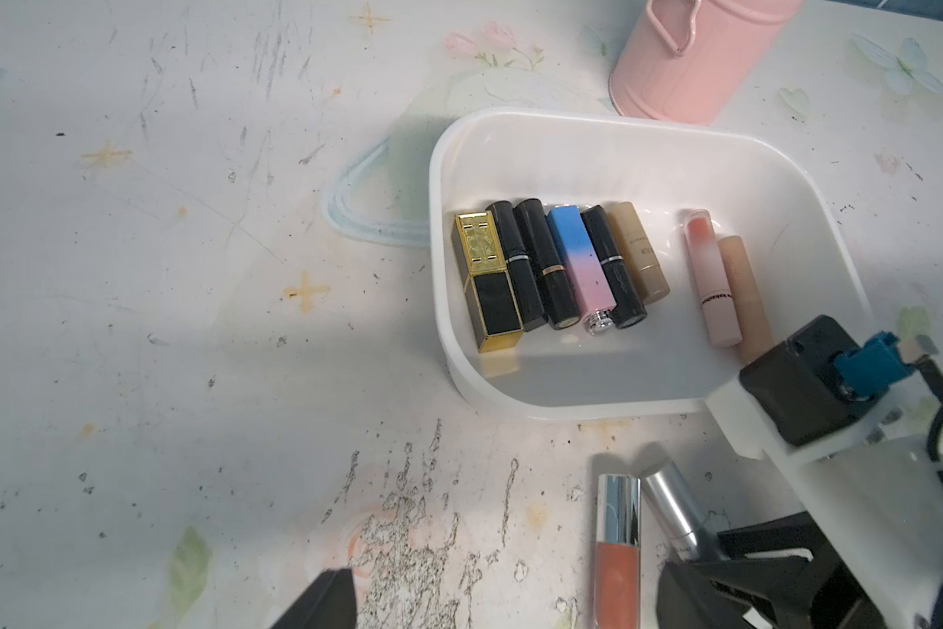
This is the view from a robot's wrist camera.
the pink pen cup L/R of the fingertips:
right
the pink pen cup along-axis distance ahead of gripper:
27 centimetres
